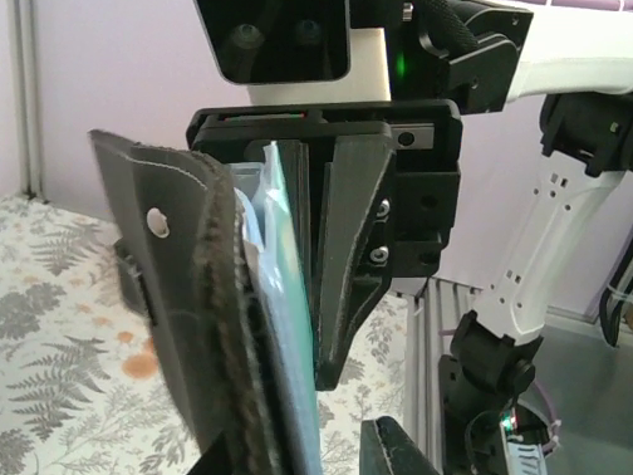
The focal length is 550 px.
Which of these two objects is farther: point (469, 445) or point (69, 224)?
point (69, 224)

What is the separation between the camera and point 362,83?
196mm

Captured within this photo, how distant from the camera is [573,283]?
900 millimetres

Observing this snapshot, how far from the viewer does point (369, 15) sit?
0.167 metres

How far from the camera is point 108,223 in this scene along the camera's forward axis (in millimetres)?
899

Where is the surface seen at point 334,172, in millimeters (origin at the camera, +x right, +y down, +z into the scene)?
(6, -21, 175)

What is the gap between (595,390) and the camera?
0.760 metres

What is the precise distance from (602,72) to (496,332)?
0.285 m

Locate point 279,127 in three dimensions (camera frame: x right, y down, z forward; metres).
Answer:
(-0.013, -0.038, 0.191)

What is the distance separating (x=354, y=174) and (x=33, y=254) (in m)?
0.745

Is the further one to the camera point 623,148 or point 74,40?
point 74,40

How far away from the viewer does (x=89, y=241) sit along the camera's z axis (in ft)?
2.751

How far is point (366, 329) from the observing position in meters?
0.786

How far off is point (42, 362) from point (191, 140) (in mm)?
518

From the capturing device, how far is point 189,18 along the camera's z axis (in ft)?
2.673

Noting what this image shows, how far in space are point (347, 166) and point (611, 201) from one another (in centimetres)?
79.1

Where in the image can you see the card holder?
(187, 329)
